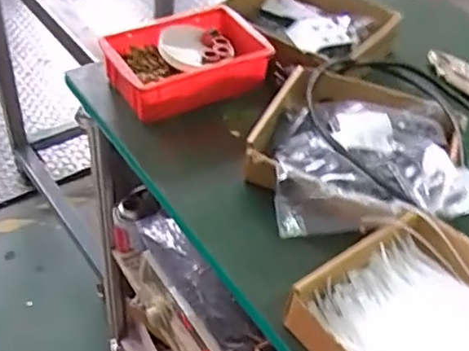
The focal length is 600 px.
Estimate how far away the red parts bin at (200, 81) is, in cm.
77.8
